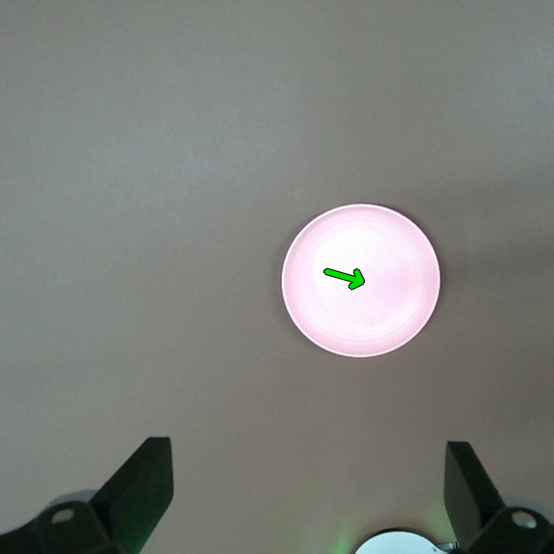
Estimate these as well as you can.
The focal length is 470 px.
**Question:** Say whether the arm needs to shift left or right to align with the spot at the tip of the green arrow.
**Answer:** Right

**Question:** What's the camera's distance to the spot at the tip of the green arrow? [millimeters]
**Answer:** Approximately 605 mm

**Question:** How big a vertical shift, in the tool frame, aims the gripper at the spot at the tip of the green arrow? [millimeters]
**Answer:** Up 39 mm

